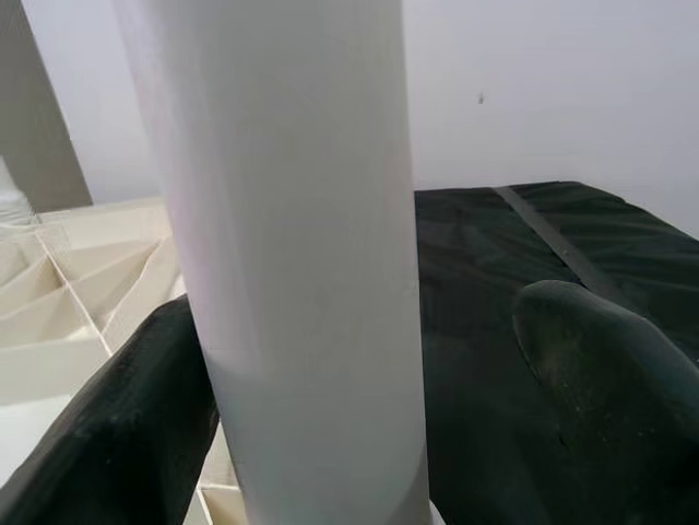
Q: Given point <46, 51> and point <531, 265>, return the one closer to the camera.
A: Point <531, 265>
Q: Given point <25, 326> and point <540, 258>, return the one closer to the camera.
A: Point <25, 326>
Q: Given point <525, 203> and point <21, 336>, return the one closer to the camera.
A: Point <21, 336>
Q: Depth reading at point <279, 485> (metres)?
A: 0.074m
Q: If you stretched a string from point <279, 485> straight to point <531, 265>, how long would it be (metres)?
A: 0.312m
Q: How far is point <46, 51> from point <525, 203> (metres)?
A: 0.642m
Q: Give me the direct distance from point <540, 258> to point <25, 326>. [metres]
A: 0.376m
